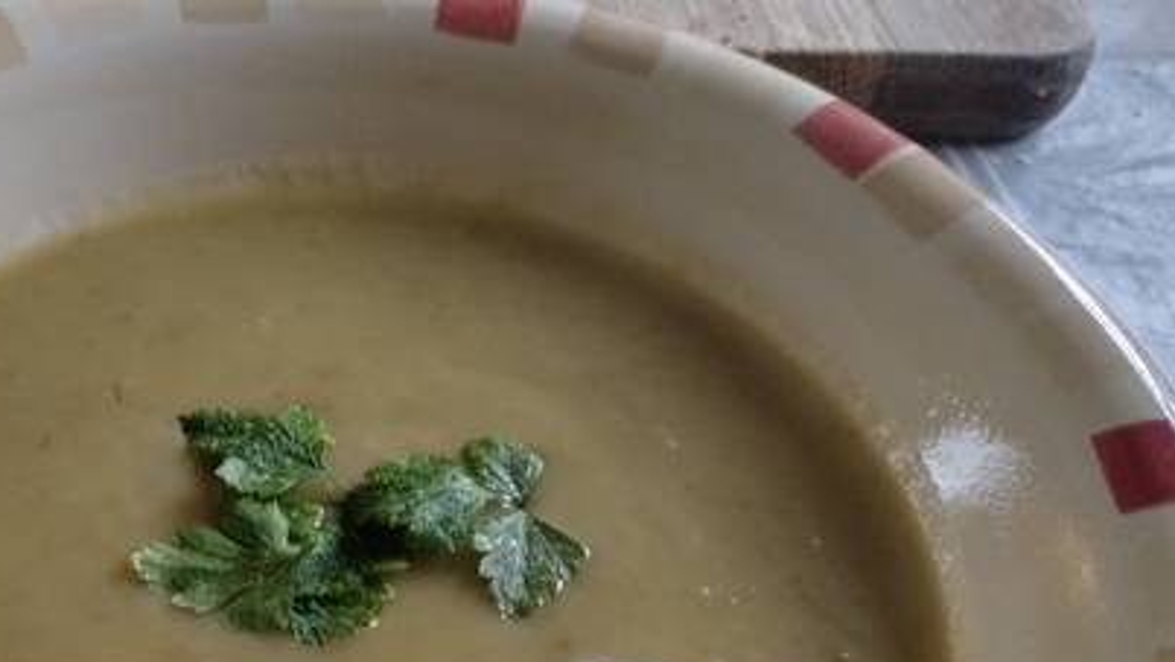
estimated depth of the parsley garnish seen at column 348, row 535 (cm): 34
true length of the parsley garnish seen at column 348, row 535 (cm): 6
